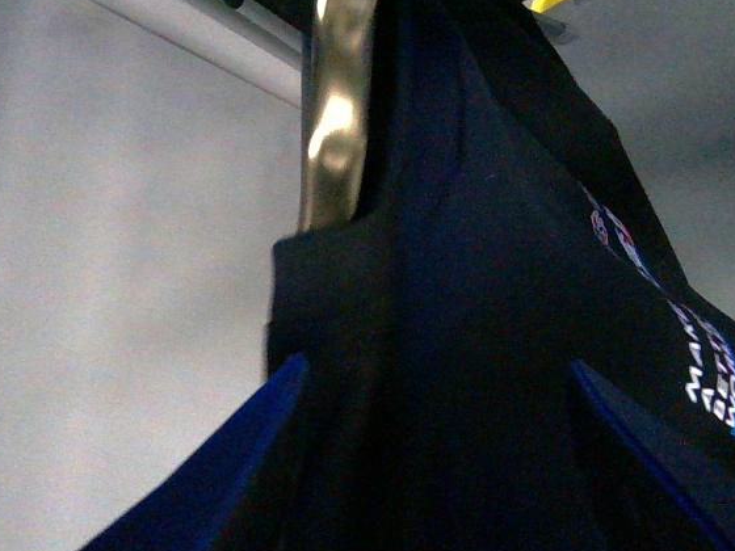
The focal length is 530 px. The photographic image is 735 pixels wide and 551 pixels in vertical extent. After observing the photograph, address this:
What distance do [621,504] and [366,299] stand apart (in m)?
0.057

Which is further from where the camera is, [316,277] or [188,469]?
[316,277]

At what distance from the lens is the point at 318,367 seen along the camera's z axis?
0.102 meters

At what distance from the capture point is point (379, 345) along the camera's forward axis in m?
0.106

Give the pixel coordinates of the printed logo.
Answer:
(709, 377)

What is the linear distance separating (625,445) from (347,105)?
0.083 meters

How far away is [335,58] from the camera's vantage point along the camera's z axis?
0.113m

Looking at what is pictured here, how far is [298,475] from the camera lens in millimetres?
91

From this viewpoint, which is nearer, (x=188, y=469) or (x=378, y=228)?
(x=188, y=469)

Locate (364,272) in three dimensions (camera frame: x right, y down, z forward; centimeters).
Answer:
(-0.1, -0.1, 10.9)

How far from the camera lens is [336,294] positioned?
0.352 feet

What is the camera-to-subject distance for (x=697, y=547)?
0.063m

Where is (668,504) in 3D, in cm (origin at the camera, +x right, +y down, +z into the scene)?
(4.0, 3.0, 6.8)

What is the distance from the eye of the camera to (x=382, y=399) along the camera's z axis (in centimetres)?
10.4

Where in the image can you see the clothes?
(487, 320)

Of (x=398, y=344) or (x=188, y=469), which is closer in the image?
(x=188, y=469)

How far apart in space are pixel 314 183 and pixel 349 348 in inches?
1.41

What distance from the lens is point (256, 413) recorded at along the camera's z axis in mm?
81
